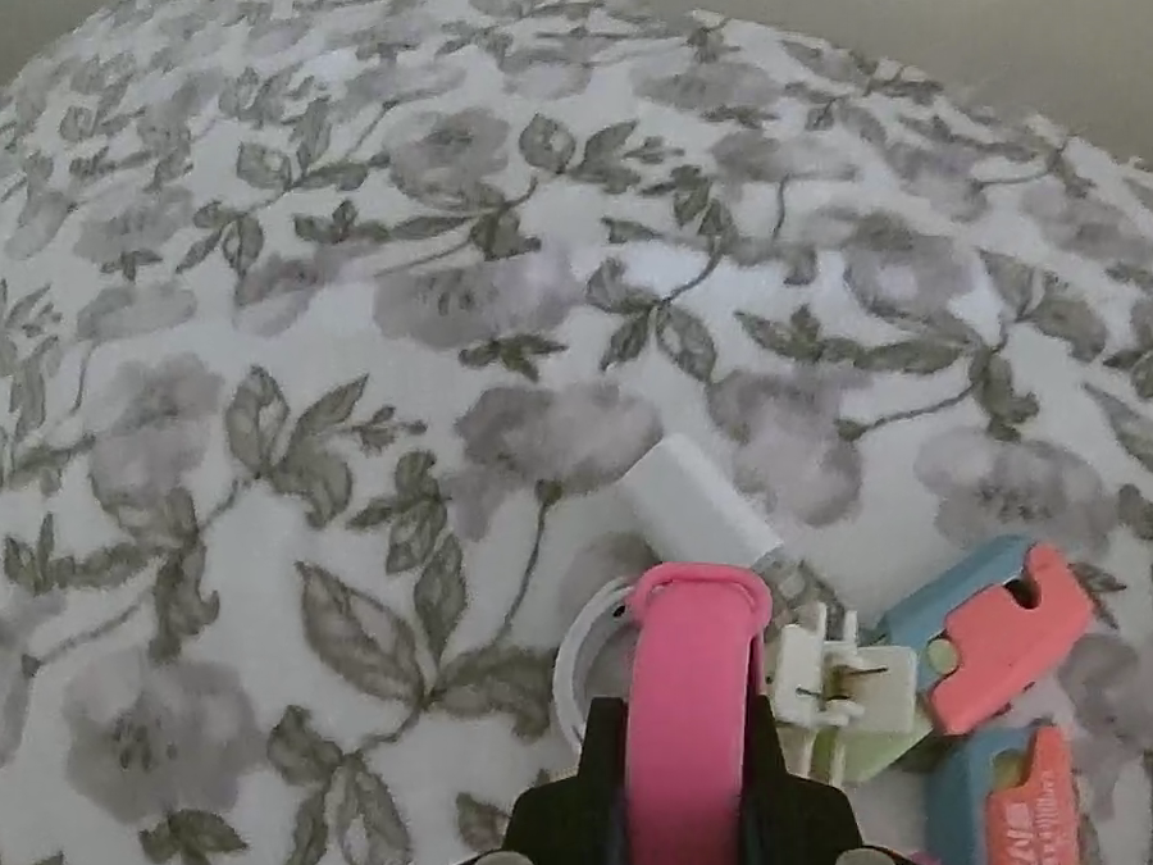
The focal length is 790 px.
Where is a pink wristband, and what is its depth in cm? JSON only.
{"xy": [697, 670], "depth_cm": 10.6}
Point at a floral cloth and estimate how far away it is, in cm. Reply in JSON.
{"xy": [128, 567], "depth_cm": 22.3}
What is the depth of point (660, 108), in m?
0.356
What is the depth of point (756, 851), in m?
0.087
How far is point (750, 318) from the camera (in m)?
0.288
